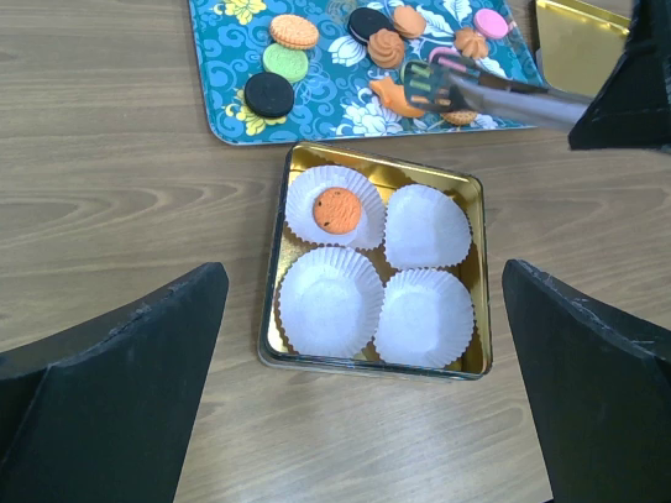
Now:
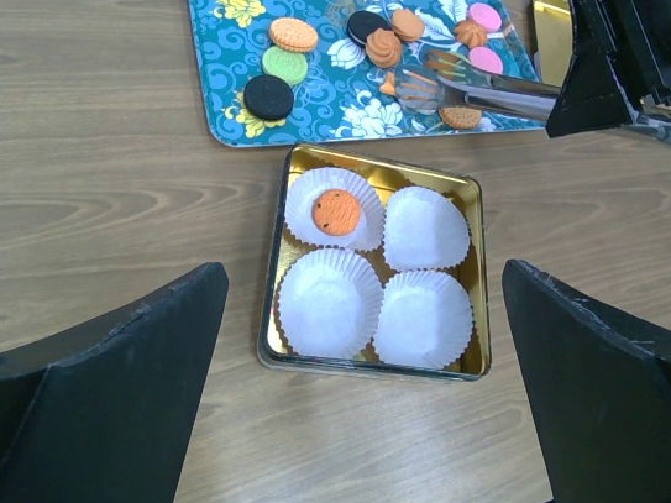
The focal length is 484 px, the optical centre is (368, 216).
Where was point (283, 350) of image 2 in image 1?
[284, 349]
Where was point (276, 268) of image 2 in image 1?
[276, 267]
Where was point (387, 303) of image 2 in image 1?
[388, 302]
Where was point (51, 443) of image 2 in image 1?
on the gripper
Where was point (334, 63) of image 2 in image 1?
[335, 60]
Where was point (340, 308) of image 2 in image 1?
[341, 306]
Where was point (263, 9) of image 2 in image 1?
[264, 6]
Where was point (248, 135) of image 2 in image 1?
[249, 133]
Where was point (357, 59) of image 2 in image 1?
[358, 57]
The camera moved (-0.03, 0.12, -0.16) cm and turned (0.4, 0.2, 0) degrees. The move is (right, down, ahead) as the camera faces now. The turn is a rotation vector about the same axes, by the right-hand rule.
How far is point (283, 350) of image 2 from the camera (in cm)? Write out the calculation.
In image 1: (284, 349)
Lens distortion: small
Corrected for the turn = (284, 349) rotated by (-0.4, -0.2, 0) degrees = (282, 353)
Shift in y = 353 - 350 = 3 px, too small to triangulate
Depth by eye ≈ 34.9 cm
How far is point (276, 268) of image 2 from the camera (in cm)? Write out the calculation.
In image 1: (276, 267)
Lens distortion: small
Corrected for the turn = (276, 267) rotated by (-0.4, -0.2, 0) degrees = (274, 270)
Shift in x = 274 - 276 = -2 px, too small to triangulate
Depth by eye ≈ 35.6 cm
